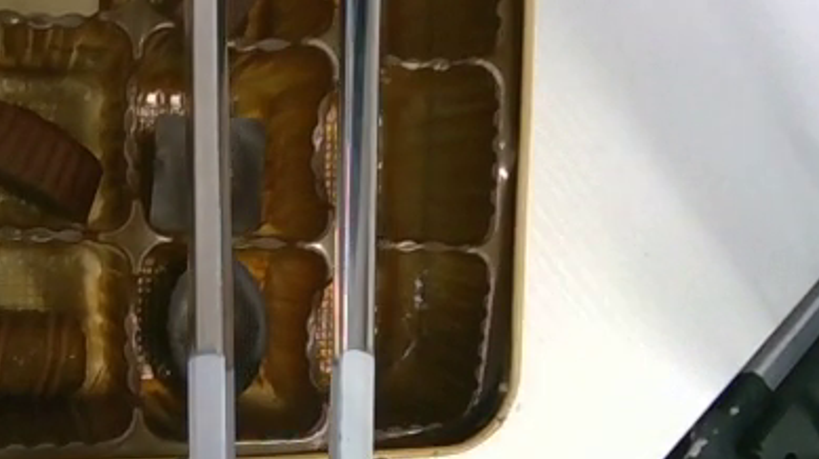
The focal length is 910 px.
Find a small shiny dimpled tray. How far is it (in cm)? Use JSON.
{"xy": [11, 15], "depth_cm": 20.0}
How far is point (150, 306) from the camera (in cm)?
21.2
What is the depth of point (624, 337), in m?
0.30
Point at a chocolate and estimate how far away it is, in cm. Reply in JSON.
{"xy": [1, 135], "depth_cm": 20.1}
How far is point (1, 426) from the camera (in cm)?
19.1
